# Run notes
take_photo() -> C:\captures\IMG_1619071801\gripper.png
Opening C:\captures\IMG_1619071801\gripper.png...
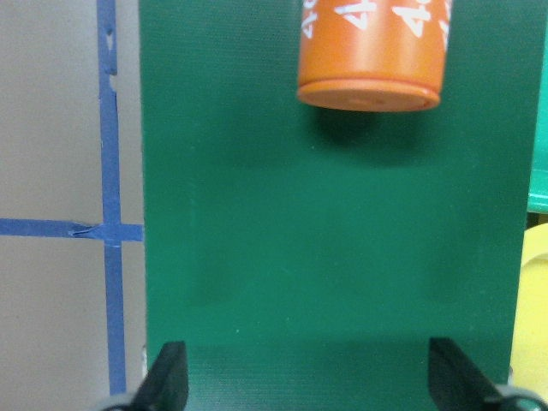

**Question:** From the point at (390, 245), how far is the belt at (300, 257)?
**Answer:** roughly 4 centimeters

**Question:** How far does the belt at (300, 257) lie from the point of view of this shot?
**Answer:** The depth is 16 centimeters.

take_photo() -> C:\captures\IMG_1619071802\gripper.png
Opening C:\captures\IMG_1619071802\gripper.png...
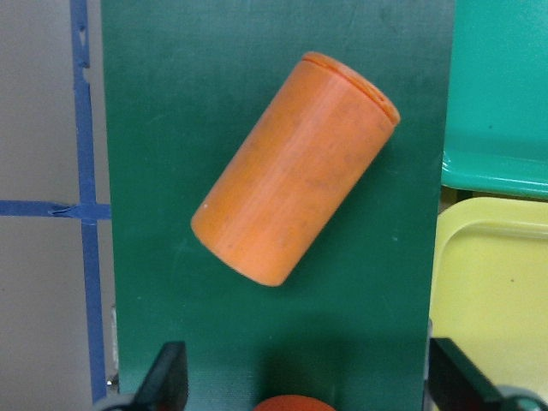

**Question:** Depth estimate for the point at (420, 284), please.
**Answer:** It's roughly 19 centimeters from the lens.

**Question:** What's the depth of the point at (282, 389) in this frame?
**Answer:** The point at (282, 389) sits about 19 centimeters away.

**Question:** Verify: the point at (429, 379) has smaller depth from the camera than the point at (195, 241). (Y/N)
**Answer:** Y

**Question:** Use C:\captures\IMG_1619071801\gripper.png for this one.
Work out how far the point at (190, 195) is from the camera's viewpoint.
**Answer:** 15 centimeters from the camera.

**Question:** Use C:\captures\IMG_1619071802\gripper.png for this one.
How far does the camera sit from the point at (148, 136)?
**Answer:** It's roughly 17 centimeters from the lens.

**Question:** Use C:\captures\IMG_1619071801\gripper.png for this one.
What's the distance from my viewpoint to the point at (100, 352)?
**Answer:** Maybe 24 centimeters.

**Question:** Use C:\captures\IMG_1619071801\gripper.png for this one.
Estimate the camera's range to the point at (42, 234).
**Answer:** Approximately 23 centimeters.

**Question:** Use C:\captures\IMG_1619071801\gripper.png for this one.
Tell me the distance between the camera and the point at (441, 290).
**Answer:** I'd say 16 centimeters.

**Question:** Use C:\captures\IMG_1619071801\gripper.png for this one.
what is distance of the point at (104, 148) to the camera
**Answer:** 22 centimeters, roughly.

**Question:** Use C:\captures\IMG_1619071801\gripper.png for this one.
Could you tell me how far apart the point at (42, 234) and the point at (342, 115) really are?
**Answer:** My estimate is 19 centimeters.

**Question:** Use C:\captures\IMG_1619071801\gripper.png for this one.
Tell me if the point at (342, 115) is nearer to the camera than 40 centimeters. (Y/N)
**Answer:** Y

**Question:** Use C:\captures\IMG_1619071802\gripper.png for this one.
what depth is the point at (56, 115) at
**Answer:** Somewhere near 24 centimeters.

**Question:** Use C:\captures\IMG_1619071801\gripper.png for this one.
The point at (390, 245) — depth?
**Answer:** 16 centimeters, roughly.

